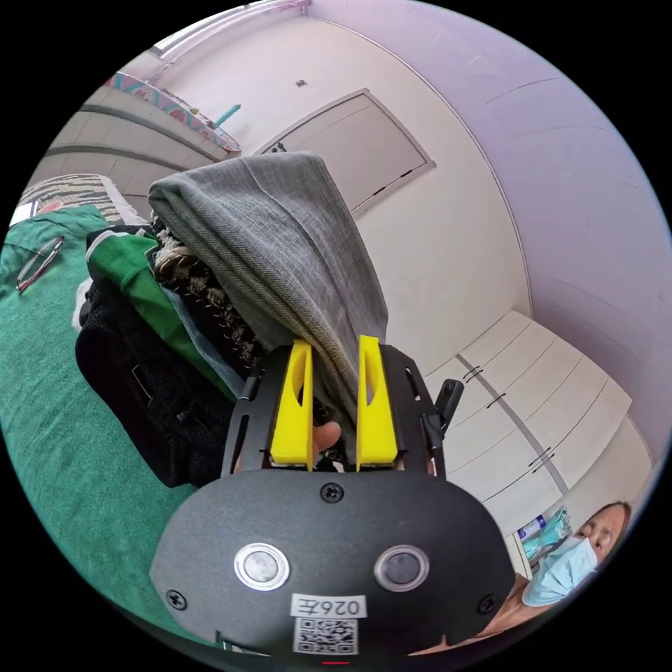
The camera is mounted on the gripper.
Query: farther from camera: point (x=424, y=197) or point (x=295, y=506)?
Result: point (x=424, y=197)
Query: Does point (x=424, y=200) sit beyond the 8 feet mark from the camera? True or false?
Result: false
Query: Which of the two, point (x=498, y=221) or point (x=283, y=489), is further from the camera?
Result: point (x=498, y=221)
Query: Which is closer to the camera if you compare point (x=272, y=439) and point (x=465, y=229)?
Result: point (x=272, y=439)
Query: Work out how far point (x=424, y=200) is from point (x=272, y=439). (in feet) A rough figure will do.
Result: 7 feet
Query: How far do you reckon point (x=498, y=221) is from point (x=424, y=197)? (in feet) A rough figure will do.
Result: 3 feet
